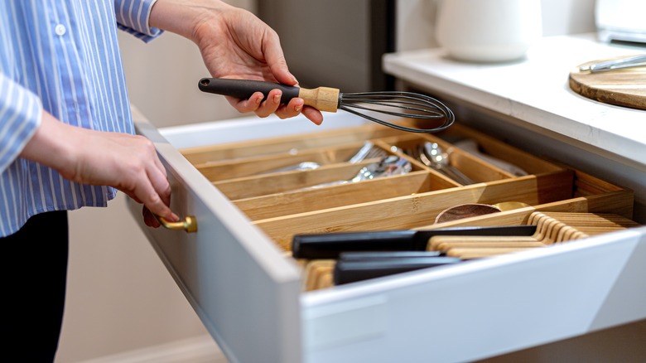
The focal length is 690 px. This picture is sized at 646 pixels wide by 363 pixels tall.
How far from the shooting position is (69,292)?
154 cm

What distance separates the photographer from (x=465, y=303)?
577 mm

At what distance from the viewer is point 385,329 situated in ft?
1.81

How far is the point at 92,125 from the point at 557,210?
0.53m

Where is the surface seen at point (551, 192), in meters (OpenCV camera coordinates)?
(0.30, 0.01, 0.90)

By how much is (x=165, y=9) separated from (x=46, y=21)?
0.91ft

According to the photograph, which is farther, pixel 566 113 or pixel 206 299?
pixel 566 113

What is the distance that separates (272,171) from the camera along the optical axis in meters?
1.01

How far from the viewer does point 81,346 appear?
5.20 feet

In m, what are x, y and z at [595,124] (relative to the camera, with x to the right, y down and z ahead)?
(0.31, -0.06, 0.79)

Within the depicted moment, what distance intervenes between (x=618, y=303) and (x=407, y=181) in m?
0.32

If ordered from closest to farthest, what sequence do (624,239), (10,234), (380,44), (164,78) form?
(624,239) < (10,234) < (380,44) < (164,78)

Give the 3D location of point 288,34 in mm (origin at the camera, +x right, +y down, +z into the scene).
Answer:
(-70, -300, 1405)

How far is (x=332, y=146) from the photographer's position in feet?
3.57

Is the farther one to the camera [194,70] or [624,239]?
[194,70]

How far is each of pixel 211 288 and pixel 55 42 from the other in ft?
0.97

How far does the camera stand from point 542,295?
61cm

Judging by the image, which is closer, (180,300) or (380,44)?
(380,44)

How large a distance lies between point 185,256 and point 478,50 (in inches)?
23.4

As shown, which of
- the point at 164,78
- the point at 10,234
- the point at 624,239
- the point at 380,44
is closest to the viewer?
the point at 624,239

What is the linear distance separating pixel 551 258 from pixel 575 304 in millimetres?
68

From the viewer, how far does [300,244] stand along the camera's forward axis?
0.63m

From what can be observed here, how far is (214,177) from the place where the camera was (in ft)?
3.18
